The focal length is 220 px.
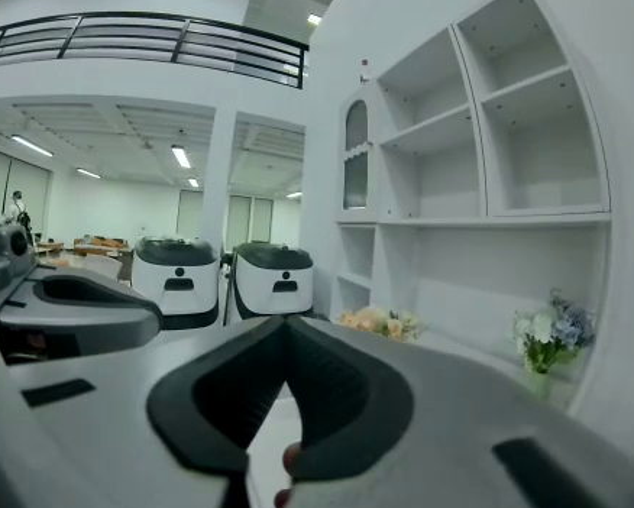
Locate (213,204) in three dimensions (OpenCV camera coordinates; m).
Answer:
(-0.997, -0.451, 1.900)

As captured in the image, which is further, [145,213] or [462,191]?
[145,213]

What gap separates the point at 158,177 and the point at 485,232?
6017mm

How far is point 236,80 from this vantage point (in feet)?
5.583

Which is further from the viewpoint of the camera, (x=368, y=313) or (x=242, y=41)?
(x=242, y=41)

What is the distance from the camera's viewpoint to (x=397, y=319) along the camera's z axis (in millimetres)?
622

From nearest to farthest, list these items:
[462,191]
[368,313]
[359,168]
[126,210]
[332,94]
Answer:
[368,313] → [462,191] → [359,168] → [332,94] → [126,210]

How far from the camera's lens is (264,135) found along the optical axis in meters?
2.734

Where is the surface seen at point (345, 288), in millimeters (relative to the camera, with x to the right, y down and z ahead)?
(148, 182, 1159)

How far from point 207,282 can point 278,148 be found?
2.729 m

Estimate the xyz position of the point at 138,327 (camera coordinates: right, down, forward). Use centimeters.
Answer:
(-10.9, 5.3, 11.1)

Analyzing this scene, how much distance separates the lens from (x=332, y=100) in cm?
159.0

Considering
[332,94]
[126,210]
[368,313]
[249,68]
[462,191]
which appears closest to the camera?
[368,313]

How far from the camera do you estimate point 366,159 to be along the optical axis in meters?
0.879

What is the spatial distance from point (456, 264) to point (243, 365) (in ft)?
3.053

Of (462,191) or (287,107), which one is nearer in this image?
(462,191)

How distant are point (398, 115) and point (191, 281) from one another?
56.70 inches

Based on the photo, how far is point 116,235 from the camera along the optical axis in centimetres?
465.1

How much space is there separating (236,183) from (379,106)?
4176 mm

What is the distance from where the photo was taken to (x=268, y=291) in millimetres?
1405

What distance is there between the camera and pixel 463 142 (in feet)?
2.282

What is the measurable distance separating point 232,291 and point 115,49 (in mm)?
3081

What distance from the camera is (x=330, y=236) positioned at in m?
1.684
